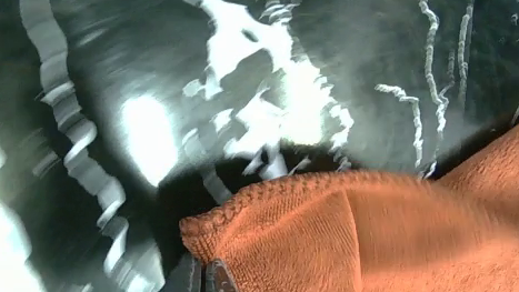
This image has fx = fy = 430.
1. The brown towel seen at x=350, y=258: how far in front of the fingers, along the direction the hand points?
21 millimetres.
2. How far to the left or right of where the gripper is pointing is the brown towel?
Right by 61 millimetres.
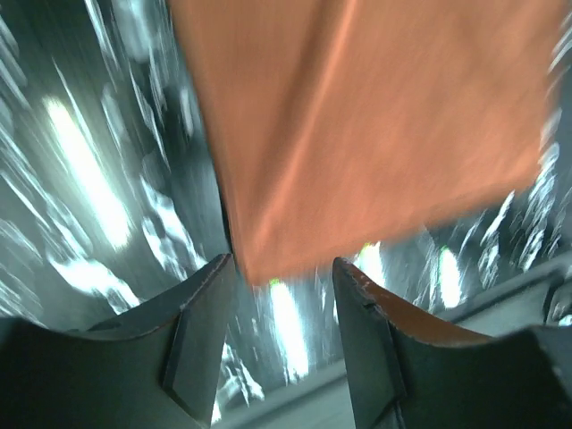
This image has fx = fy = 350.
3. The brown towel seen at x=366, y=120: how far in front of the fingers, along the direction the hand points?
124 millimetres.
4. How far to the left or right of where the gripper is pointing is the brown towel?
Right by 56 millimetres.
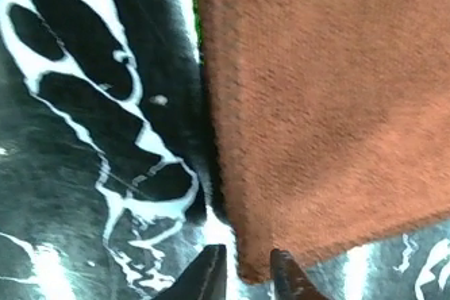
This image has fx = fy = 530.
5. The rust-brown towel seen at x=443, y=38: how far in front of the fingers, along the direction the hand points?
39 millimetres.
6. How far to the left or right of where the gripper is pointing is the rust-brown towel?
Right by 52 millimetres.
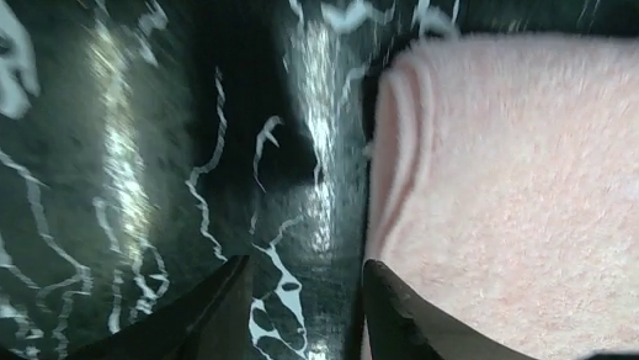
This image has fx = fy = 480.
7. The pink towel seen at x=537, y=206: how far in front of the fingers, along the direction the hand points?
47 millimetres.
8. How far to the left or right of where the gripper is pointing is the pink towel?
Right by 93 millimetres.
